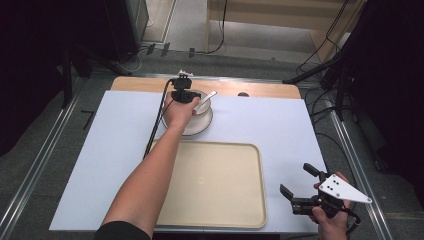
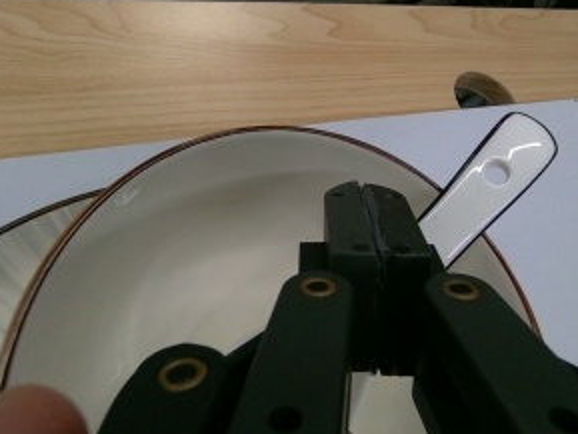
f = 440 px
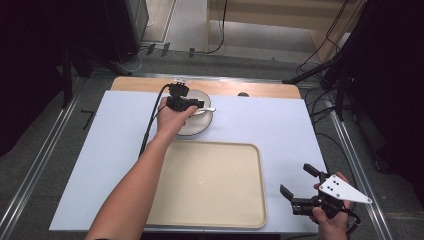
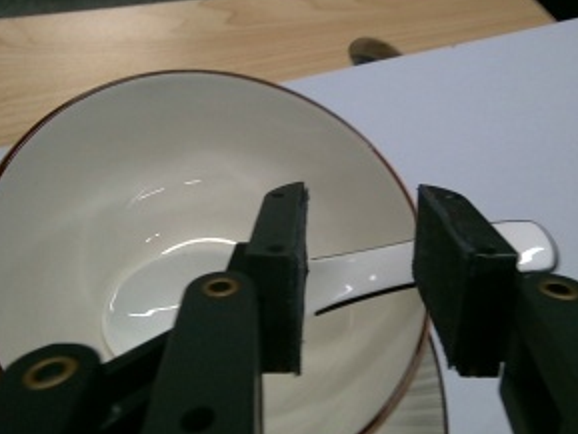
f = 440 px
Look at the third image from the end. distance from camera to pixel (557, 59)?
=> about 32.1 cm
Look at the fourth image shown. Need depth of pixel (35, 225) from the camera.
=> about 11.5 cm
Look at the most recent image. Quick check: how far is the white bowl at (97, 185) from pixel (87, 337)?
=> about 5.3 cm
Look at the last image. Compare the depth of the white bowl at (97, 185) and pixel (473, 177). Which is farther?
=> pixel (473, 177)
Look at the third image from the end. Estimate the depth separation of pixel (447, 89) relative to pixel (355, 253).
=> about 19.6 cm
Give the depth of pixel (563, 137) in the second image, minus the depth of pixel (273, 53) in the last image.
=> -4.2 cm
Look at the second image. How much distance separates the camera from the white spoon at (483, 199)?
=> about 9.6 cm
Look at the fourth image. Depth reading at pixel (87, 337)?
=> about 15.1 cm
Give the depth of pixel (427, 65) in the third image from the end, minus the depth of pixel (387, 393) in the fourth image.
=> 17.5 cm
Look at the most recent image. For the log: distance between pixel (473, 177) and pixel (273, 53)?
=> about 15.4 cm
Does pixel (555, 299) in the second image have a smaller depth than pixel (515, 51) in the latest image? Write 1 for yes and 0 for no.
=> 1
